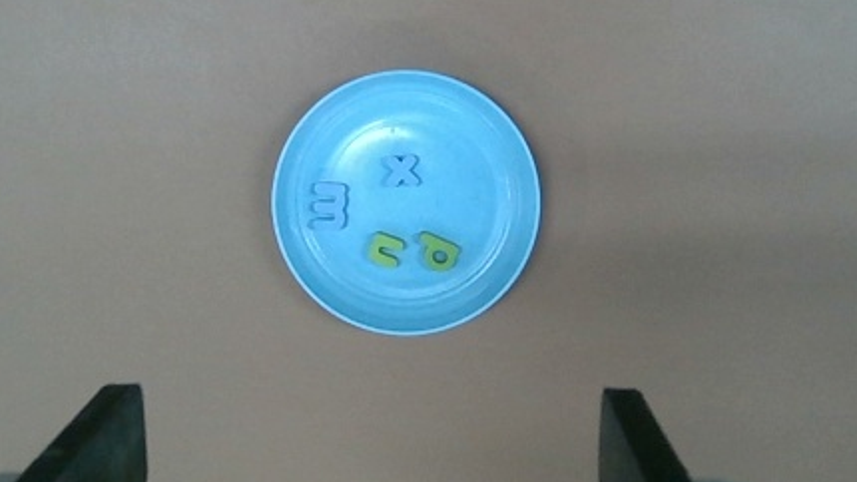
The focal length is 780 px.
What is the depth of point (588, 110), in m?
0.596
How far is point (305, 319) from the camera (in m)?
0.607
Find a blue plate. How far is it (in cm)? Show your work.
Pixel: (407, 176)
Edge pixels: (272, 203), (539, 203)
Span in pixels = 539 − 272 = 267 px
Actual span ≈ 20.0 cm
Distance from the camera = focal length × actual span / span in pixels = 780 × 20.0 / 267 = 58.4 cm
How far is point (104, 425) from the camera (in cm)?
13.3
